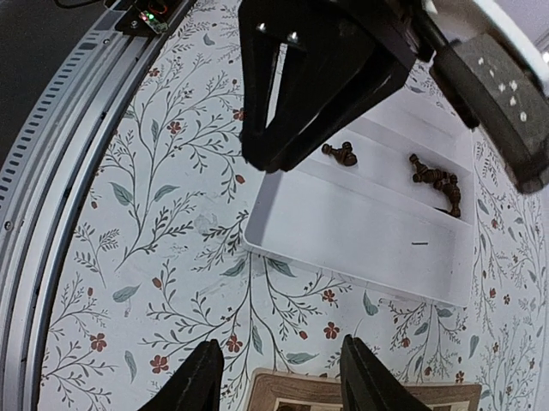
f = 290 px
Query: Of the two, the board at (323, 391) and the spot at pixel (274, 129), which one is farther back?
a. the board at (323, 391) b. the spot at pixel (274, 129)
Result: a. the board at (323, 391)
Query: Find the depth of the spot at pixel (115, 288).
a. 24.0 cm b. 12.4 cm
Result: a. 24.0 cm
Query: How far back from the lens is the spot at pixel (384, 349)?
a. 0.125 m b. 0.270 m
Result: b. 0.270 m
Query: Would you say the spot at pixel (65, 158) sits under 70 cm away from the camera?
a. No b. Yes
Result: b. Yes
